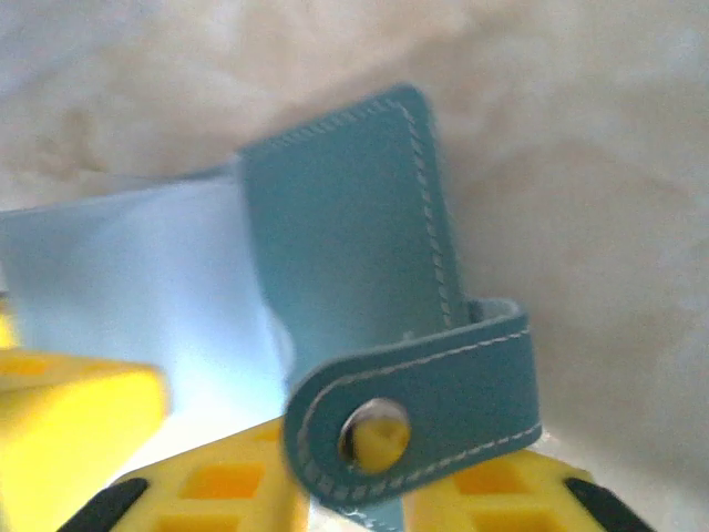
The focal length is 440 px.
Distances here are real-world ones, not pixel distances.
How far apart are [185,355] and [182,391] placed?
11mm

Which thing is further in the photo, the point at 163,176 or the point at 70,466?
the point at 163,176

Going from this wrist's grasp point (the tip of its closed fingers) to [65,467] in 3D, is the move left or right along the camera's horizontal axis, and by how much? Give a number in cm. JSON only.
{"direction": "left", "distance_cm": 5.8}

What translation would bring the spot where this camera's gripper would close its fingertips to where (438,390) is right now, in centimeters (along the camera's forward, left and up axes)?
(-3.2, -1.1, 1.9)

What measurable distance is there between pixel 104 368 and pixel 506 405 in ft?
0.281

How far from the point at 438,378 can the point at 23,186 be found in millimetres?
221

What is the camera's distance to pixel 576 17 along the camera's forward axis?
83 mm

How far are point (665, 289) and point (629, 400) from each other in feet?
0.081

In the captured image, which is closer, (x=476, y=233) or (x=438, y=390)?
(x=438, y=390)

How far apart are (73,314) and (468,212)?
102 millimetres

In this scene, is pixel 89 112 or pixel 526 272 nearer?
pixel 526 272

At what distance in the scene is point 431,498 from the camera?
0.063 metres

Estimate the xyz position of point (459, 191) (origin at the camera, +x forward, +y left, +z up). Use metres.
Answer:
(0.101, -0.024, 0.018)

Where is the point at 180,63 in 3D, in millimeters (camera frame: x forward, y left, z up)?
(137, 55, 65)

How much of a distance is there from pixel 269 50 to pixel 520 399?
0.355ft

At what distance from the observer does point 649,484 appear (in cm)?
9.1

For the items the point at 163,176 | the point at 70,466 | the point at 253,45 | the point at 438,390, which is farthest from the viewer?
the point at 163,176

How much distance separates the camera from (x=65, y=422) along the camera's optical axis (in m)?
0.086

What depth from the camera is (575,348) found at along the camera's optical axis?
3.70 inches

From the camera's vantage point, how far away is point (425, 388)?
61 millimetres

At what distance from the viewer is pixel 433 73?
0.098 m

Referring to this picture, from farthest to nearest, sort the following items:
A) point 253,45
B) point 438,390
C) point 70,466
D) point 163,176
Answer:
point 163,176 > point 253,45 > point 70,466 > point 438,390

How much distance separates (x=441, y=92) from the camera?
0.098m

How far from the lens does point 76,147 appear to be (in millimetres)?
173

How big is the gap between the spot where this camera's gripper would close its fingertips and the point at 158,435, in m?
0.055

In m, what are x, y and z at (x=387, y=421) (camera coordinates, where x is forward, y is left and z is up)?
(0.060, -0.004, -0.021)

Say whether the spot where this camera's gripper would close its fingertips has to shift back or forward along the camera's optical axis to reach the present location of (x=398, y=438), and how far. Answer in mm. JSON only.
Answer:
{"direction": "back", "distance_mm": 33}
